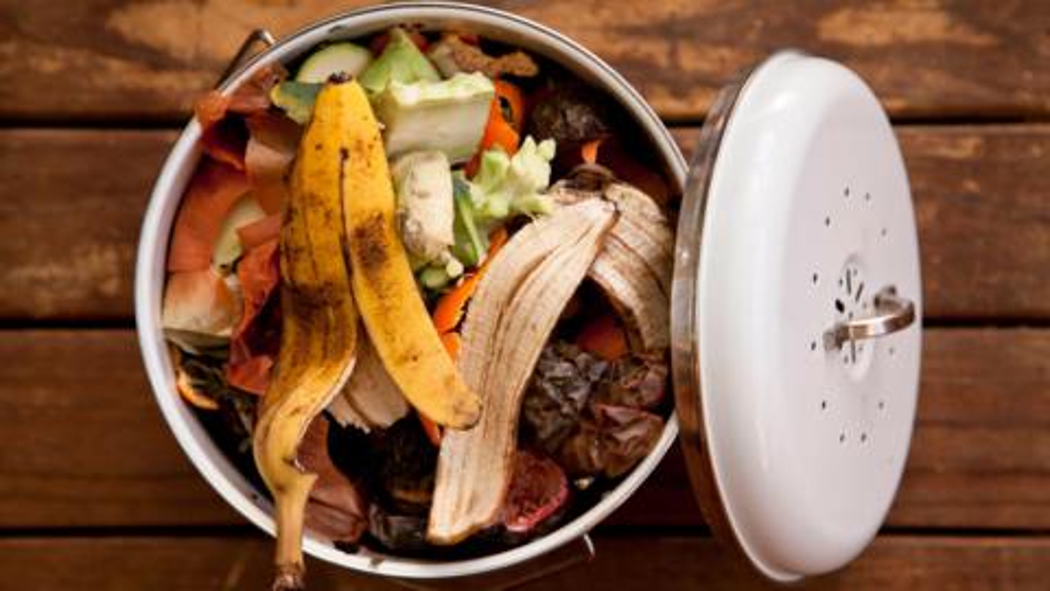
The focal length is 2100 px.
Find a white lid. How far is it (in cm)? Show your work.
Pixel: (790, 316)
Edge pixels: (795, 53), (795, 578)
Span in pixels = 578 - 53 = 525 px
True span ≈ 22.5 cm
Distance from the camera = focal length · true span / span in pixels = 2100 · 22.5 / 525 = 90.0 cm
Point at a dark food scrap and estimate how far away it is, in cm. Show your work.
Pixel: (480, 60)
Edge pixels: (427, 53), (539, 71)
Span in pixels = √((539 - 427)² + (71 - 53)²) = 113 px
True span ≈ 5.1 cm
Distance from the camera = focal length · true span / span in pixels = 2100 · 5.1 / 113 = 94.8 cm
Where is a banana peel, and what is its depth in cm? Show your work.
Pixel: (394, 274)
Edge pixels: (333, 86), (438, 423)
Span in pixels = √((438 - 333)² + (423 - 86)²) = 353 px
True span ≈ 15.2 cm
Distance from the camera = focal length · true span / span in pixels = 2100 · 15.2 / 353 = 90.4 cm
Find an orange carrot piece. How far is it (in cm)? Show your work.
Pixel: (464, 290)
Edge pixels: (438, 333), (504, 228)
Span in pixels = √((504 - 438)² + (333 - 228)²) = 124 px
True span ≈ 5.5 cm
Distance from the camera = focal length · true span / span in pixels = 2100 · 5.5 / 124 = 93.1 cm
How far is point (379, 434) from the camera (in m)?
0.96
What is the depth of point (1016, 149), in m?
1.06
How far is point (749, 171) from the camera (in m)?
0.88
